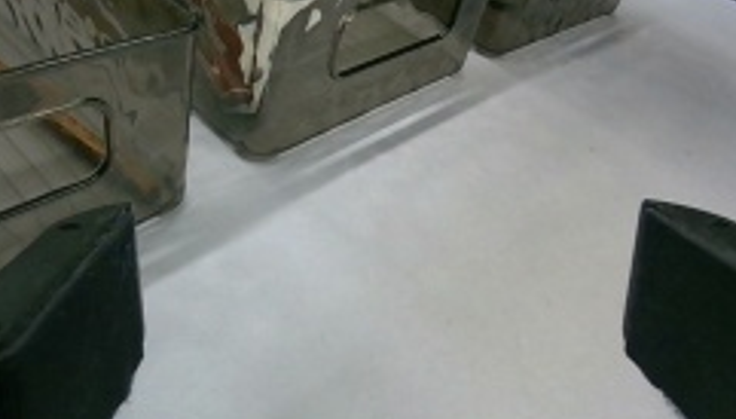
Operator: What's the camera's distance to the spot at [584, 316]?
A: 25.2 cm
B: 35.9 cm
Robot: A
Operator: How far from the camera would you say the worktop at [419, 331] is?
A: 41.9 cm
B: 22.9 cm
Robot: B
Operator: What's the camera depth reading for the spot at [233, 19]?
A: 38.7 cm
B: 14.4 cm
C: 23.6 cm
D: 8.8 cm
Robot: C
